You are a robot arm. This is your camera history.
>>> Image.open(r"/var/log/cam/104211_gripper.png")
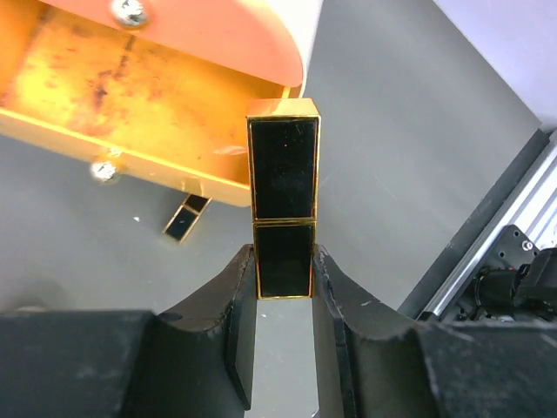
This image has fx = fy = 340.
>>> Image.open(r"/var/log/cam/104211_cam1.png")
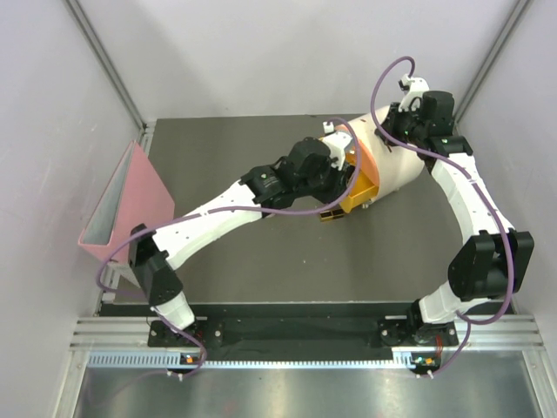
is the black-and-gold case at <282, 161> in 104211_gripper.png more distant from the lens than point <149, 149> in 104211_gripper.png no
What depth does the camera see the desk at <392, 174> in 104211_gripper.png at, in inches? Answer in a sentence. The camera is separated from the desk at <392, 174> in 104211_gripper.png by 17.6 inches.
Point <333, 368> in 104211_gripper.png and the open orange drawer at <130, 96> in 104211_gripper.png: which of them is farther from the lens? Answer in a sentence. Of point <333, 368> in 104211_gripper.png and the open orange drawer at <130, 96> in 104211_gripper.png, the one sitting further away is the open orange drawer at <130, 96> in 104211_gripper.png.
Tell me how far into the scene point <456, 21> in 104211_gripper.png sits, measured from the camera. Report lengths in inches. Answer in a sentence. The range from the camera to point <456, 21> in 104211_gripper.png is 19.8 inches.
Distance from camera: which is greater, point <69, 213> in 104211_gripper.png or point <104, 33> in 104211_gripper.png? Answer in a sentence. Depth comparison of point <69, 213> in 104211_gripper.png and point <104, 33> in 104211_gripper.png: the farther is point <69, 213> in 104211_gripper.png.
